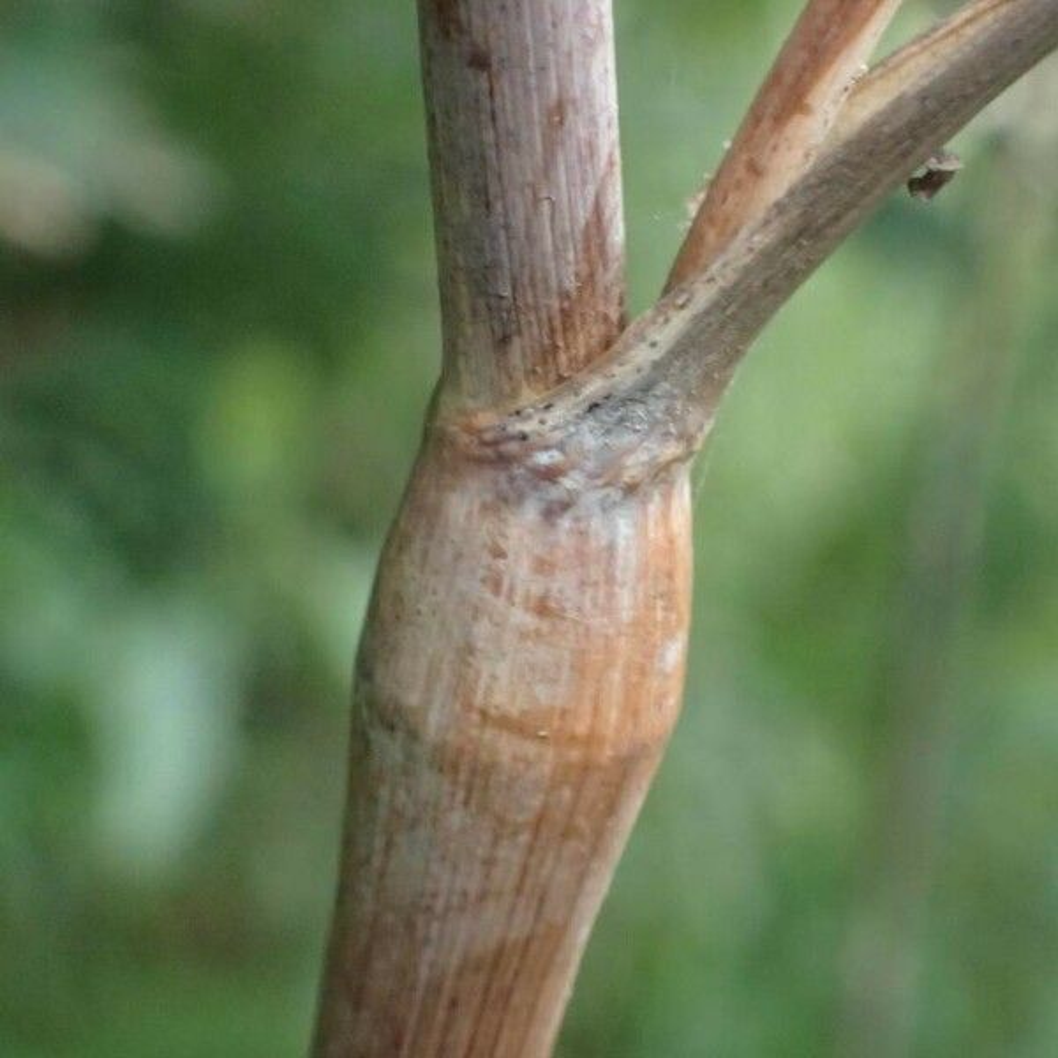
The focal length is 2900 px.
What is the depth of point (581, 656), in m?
0.089
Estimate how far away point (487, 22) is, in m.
0.082
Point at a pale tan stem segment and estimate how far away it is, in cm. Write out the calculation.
Pixel: (499, 752)
Opposite edges: (420, 1053), (584, 498)
Span in the image = √((584 - 420)² + (1053 - 498)²) = 579 px
Actual span ≈ 1.8 cm
Distance = focal length × actual span / span in the image = 2900 × 1.8 / 579 = 9.0 cm
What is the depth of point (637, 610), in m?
0.089
